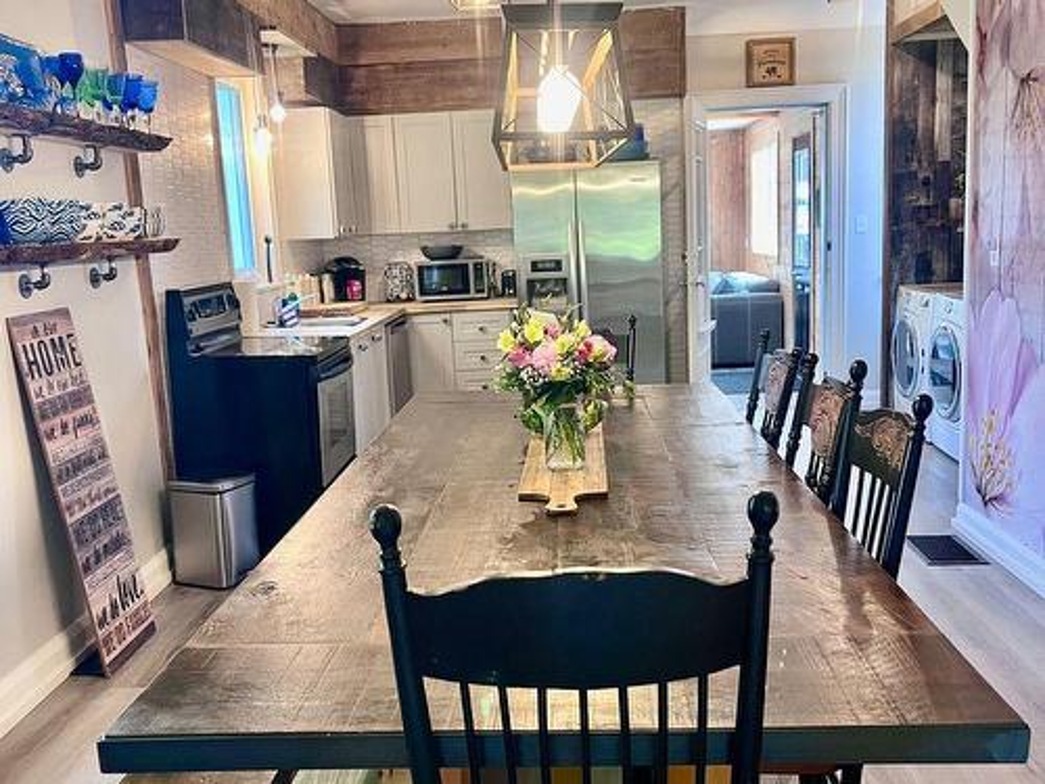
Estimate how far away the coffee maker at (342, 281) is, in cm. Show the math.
Endpoints: (345, 255), (345, 301)
Real size ≈ 31.6 cm
Apparent size = 301 − 255 = 46 px
Focal length ≈ 1000 px
Distance = focal length × real size / apparent size = 1000 × 31.6 / 46 = 687.0 cm
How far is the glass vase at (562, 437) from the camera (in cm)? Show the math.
Endpoints: (561, 405), (567, 470)
Real size ≈ 16.0 cm
Apparent size = √((567 − 561)² + (470 − 405)²) = 65 px
Distance = focal length × real size / apparent size = 1000 × 16.0 / 65 = 246.2 cm
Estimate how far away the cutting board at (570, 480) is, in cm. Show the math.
Endpoints: (519, 477), (608, 477)
Real size ≈ 20.9 cm
Apparent size = 608 − 519 = 89 px
Distance = focal length × real size / apparent size = 1000 × 20.9 / 89 = 234.8 cm
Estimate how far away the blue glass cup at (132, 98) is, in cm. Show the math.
Endpoints: (134, 73), (127, 123)
Real size ≈ 18.3 cm
Apparent size = √((134 − 127)² + (123 − 73)²) = 50 px
Distance = focal length × real size / apparent size = 1000 × 18.3 / 50 = 366.0 cm
